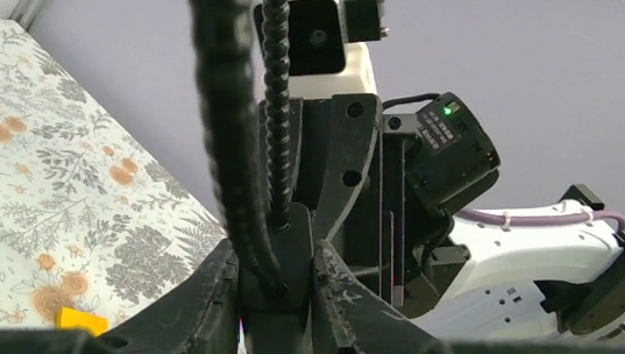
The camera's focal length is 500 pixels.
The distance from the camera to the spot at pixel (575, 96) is 73cm.
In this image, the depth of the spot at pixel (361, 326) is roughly 8cm.
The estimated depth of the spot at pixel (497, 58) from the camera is 74cm.
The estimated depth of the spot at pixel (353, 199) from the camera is 20cm.
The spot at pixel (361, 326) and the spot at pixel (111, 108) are 89cm apart.
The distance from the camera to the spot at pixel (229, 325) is 11cm.
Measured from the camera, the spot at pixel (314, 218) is 19cm away.
